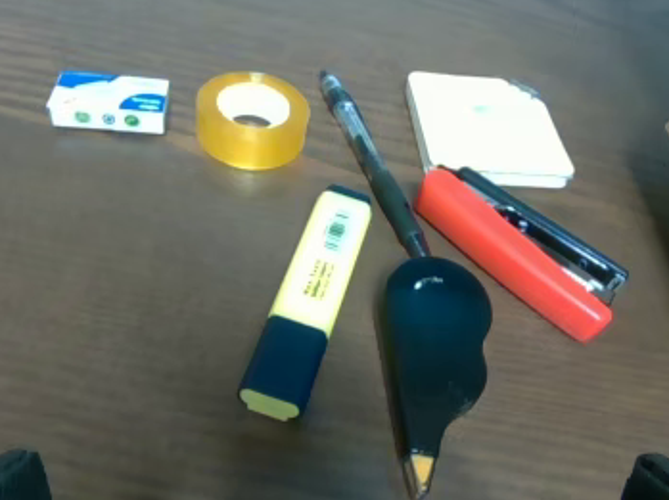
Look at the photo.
1. Which way in the image should the white eraser be dragged so it ends up nearer the glossy amber tape roll, left or right?
a) left b) right
b
2. If the gripper must move away from the red-and-black stapler, should it shift right or left in this view?
a) right b) left
b
3. Reading the picture like a line of English text, which of the white eraser or the red-and-black stapler would you reach last?
a) the red-and-black stapler b) the white eraser
a
